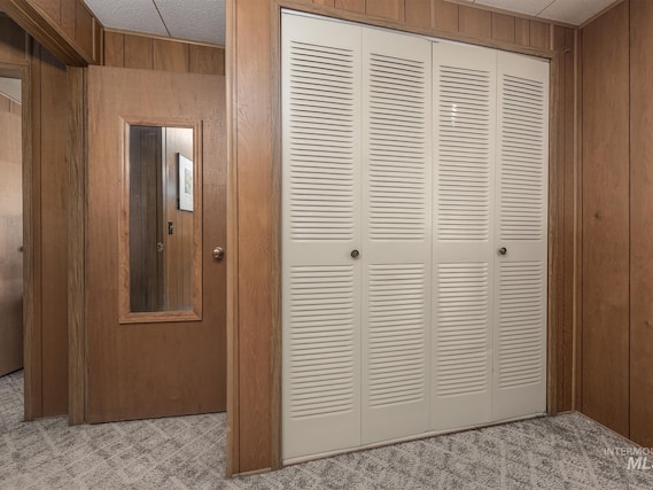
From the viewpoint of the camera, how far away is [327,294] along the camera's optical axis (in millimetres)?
1772

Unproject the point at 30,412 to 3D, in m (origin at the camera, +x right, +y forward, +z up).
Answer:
(-1.73, 2.12, -0.98)

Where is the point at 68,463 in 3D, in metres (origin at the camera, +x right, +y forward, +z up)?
(-1.24, 1.73, -1.04)

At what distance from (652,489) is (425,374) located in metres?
1.02

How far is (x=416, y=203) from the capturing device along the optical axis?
1.92 meters

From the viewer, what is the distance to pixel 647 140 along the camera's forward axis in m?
1.86

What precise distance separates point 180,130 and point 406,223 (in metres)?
1.46

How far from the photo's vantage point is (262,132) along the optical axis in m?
1.67

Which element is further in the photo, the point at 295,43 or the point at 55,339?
the point at 55,339

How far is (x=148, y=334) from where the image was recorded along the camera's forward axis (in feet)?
7.08

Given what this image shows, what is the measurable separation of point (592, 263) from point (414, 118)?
1361 millimetres

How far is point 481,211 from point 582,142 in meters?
0.80

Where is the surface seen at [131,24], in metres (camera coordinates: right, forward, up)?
(-1.14, 2.12, 1.29)

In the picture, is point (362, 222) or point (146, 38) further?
point (146, 38)

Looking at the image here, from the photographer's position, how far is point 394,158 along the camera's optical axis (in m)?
1.87

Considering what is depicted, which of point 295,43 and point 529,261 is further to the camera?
point 529,261

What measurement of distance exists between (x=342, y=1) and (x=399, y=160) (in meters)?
0.81

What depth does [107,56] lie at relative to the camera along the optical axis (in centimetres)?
218

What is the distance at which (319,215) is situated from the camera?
5.75ft

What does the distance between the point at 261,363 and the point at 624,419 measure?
6.40 feet

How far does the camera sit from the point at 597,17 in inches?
82.5
